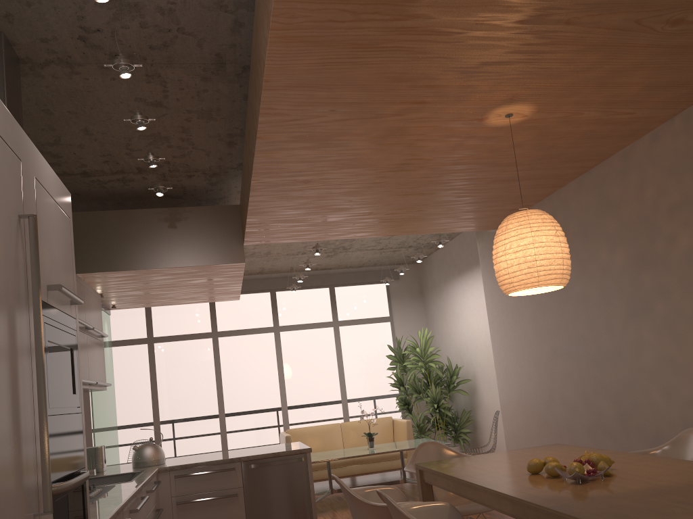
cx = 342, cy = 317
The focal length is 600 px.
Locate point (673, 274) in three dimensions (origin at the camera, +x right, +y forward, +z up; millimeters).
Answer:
(2134, 3845, 275)

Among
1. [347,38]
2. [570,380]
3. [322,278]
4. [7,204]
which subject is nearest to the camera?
[7,204]

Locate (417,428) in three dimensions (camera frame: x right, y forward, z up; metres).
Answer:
(1.17, 9.32, -1.73)

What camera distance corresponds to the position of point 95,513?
2.77m

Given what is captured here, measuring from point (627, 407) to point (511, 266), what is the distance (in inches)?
76.5

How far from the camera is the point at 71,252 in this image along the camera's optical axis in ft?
7.93

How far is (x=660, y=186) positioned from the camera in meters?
3.89

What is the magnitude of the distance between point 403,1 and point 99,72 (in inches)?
85.4

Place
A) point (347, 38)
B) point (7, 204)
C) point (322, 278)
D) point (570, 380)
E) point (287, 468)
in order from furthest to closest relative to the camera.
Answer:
1. point (322, 278)
2. point (570, 380)
3. point (287, 468)
4. point (347, 38)
5. point (7, 204)

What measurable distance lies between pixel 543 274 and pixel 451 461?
53.4 inches

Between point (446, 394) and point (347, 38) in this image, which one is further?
point (446, 394)

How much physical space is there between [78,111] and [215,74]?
40.6 inches

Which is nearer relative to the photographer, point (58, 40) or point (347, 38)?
point (347, 38)

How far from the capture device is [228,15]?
3210 millimetres

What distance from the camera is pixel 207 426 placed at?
31.6ft

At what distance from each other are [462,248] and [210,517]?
5625 mm

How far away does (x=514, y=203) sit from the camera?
5.27 meters

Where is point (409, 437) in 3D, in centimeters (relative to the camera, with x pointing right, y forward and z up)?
(94, 834, -168)

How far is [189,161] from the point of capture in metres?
5.08

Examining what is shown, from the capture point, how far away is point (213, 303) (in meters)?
9.90

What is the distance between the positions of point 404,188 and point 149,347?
6.38 metres

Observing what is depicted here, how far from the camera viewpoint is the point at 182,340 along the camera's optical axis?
9.73m

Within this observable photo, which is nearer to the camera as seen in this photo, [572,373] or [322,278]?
[572,373]
